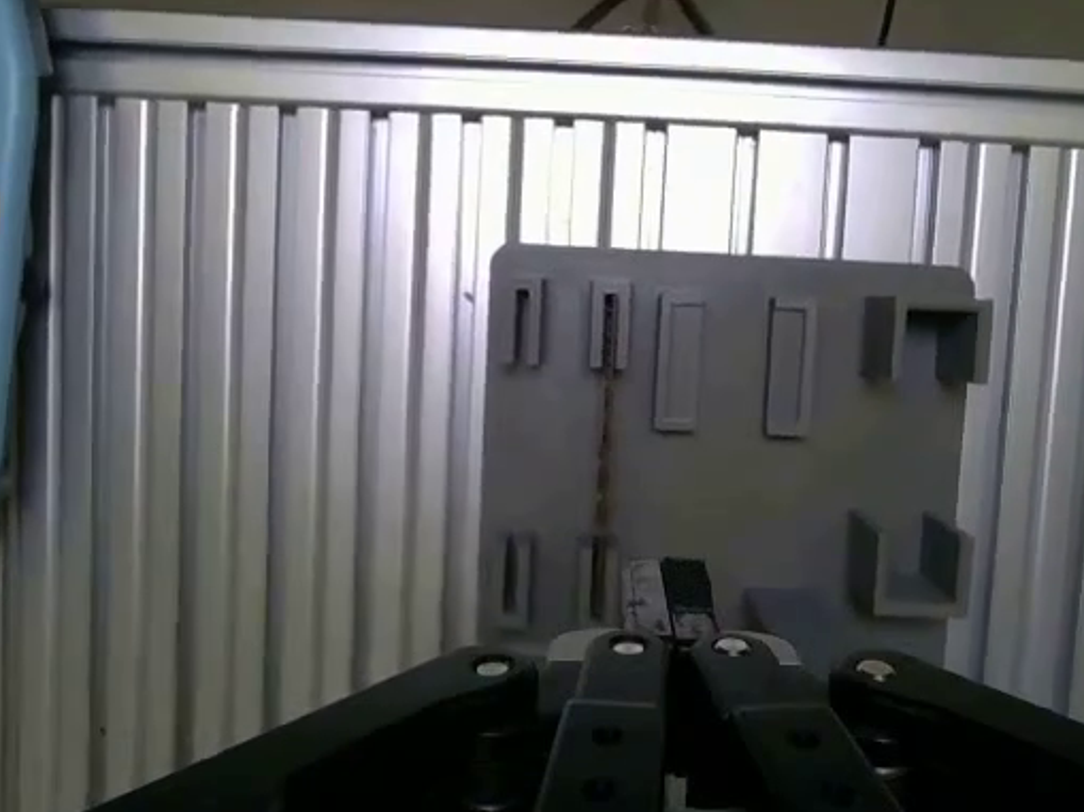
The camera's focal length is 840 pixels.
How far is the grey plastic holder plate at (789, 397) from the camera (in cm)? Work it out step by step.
Real size ≈ 20.4 cm
Edge pixels: (486, 442), (958, 465)
Apparent size = √((958 − 486)² + (465 − 442)²) = 473 px
Distance = focal length × real size / apparent size = 840 × 20.4 / 473 = 36.2 cm
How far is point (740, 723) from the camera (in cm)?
9.8
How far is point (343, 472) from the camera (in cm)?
37.1
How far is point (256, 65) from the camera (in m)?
0.360
